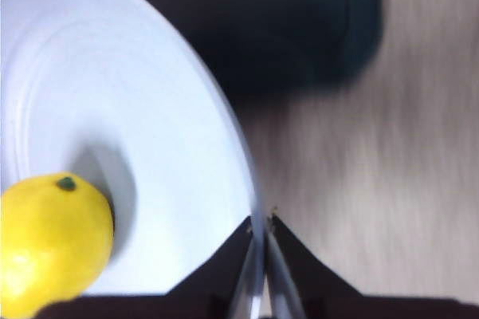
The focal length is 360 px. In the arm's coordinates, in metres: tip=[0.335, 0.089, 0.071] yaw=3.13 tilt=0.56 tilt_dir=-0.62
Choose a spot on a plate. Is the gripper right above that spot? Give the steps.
Plate: pixel (240, 157)
Spot straight below the gripper: (321, 208)
Gap right in the image ≈ -0.014 m
Gap up in the image ≈ 0.028 m
Image right, in the arm's axes = (cos(yaw), sin(yaw)) = (cos(3.13), sin(3.13)) = (-1.000, 0.012)
Image up, in the arm's axes = (-sin(yaw), cos(yaw)) = (-0.012, -1.000)
Move = gap right · image right + gap up · image up = -0.014 · (-1.000, 0.012) + 0.028 · (-0.012, -1.000) = (0.014, -0.028) m
Goal = tip + move = (0.335, 0.089) + (0.014, -0.028) = (0.349, 0.061) m
Distance to move = √(0.014² + (-0.028)²) = 0.031 m
Lined up (within 0.02 m)? 0.031 ≥ 0.02, so no
